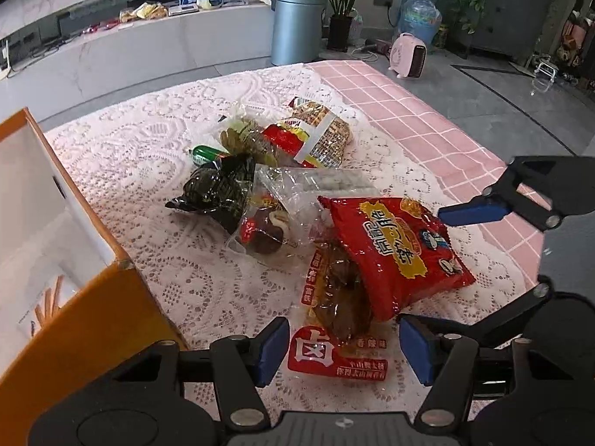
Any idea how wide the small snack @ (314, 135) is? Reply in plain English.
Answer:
2.4 inches
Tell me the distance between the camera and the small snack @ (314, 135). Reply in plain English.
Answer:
It's 11.1 inches away.
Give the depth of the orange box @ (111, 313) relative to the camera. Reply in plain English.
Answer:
I'd say 3.7 inches.
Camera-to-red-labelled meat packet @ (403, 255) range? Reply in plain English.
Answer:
I'd say 8.4 inches.
